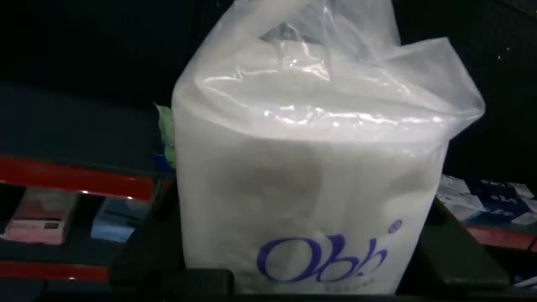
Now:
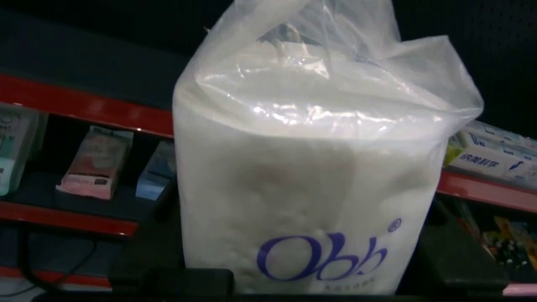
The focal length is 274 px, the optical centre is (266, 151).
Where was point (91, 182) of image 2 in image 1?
[40, 227]
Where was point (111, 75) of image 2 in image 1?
[58, 139]
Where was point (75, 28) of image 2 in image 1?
[19, 85]
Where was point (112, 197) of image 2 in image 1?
[64, 241]
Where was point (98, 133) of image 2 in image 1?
hidden
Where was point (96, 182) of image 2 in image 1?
[45, 227]
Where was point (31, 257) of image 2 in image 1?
out of view
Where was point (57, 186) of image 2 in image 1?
[1, 235]
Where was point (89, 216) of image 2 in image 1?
[38, 264]
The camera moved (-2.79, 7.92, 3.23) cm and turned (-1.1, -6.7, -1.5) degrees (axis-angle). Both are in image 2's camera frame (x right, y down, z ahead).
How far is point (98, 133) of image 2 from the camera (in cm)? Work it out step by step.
Match in image 1: hidden, so can't triangulate
Estimated depth ≈ 76.8 cm
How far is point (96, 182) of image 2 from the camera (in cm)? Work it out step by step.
Match in image 1: (45, 227)
Lens distortion: small
Corrected for the turn = (45, 227) rotated by (1.1, 6.7, 1.5) degrees = (93, 211)
Parallax in y = 211 − 182 = 29 px
Pixels from centre = 211 − 151 = 60 px
Depth = (focal length × move down − pixels from centre × move ahead) / parallax = (274 × 7.92 − 60 × 3.23) / 29 = (2170.08 − 193.8) / 29 = 1976.28 / 29 = 68.1 cm
